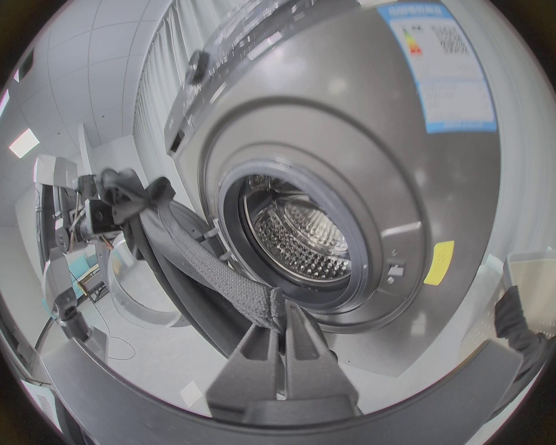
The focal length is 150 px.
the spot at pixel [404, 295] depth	147 millimeters.
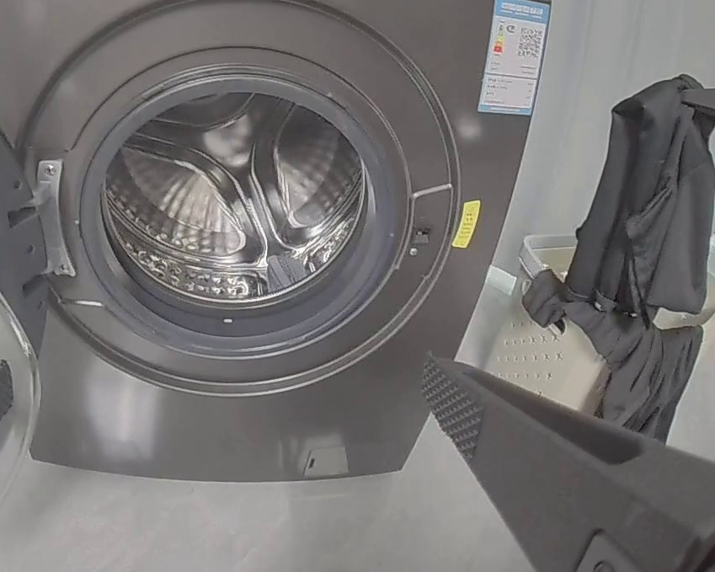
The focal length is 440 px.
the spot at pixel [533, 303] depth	693 millimeters.
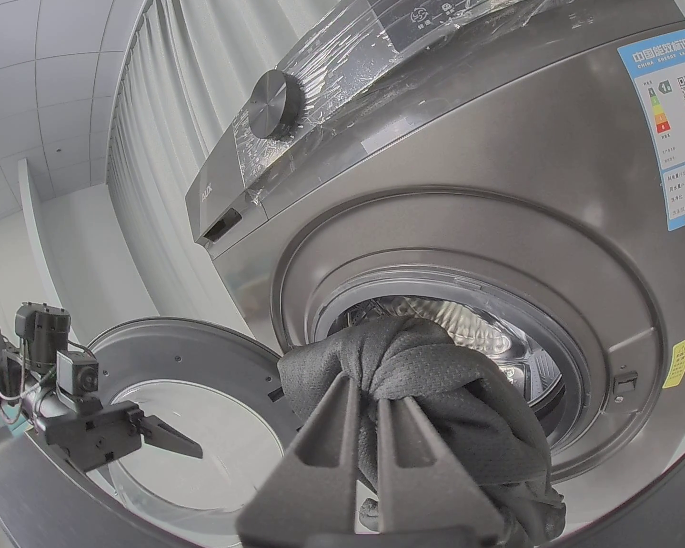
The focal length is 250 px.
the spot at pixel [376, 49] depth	118 millimeters.
